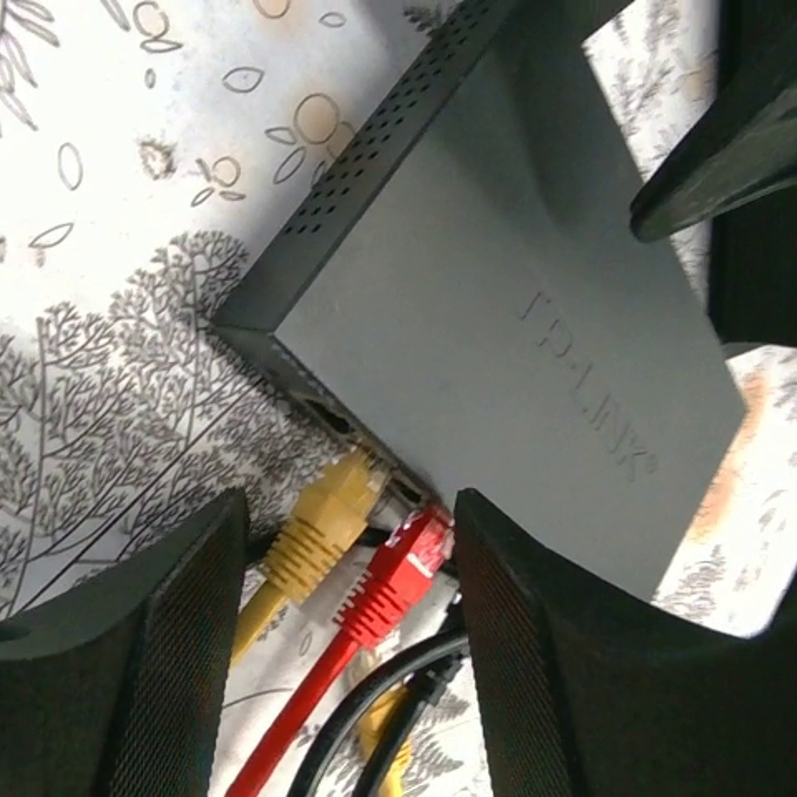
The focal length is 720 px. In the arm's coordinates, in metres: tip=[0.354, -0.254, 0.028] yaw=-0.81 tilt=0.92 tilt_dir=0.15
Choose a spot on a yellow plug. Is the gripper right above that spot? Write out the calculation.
Yellow plug: at (326, 522)
Spot straight below the gripper: (351, 495)
Error right in the picture ≈ -0.007 m
Error up in the picture ≈ -0.004 m
Picture right, in the arm's axes = (cos(yaw), sin(yaw)) = (cos(-0.81), sin(-0.81)) = (0.689, -0.724)
Picture up, in the arm's axes = (-sin(yaw), cos(yaw)) = (0.724, 0.689)
Move = error right × picture right + error up × picture up = -0.007 × (0.689, -0.724) + (-0.004) × (0.724, 0.689) = (-0.008, 0.002) m
New position = tip + move = (0.354, -0.254) + (-0.008, 0.002) = (0.346, -0.252) m
Length of the move = √((-0.008)² + 0.002²) = 0.008 m
Lined up (within 0.02 m)? 0.008 < 0.02, so yes
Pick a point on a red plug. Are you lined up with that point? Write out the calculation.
Red plug: at (400, 573)
Spot straight below the gripper: (351, 495)
Error right in the picture ≈ 0.015 m
Error up in the picture ≈ -0.022 m
Picture right, in the arm's axes = (cos(yaw), sin(yaw)) = (cos(-0.81), sin(-0.81)) = (0.689, -0.724)
Picture up, in the arm's axes = (-sin(yaw), cos(yaw)) = (0.724, 0.689)
Move = error right × picture right + error up × picture up = 0.015 × (0.689, -0.724) + (-0.022) × (0.724, 0.689) = (-0.006, -0.026) m
New position = tip + move = (0.354, -0.254) + (-0.006, -0.026) = (0.348, -0.280) m
Length of the move = √((-0.006)² + (-0.026)²) = 0.027 m
Lined up (within 0.02 m)? 0.027 ≥ 0.02, so no
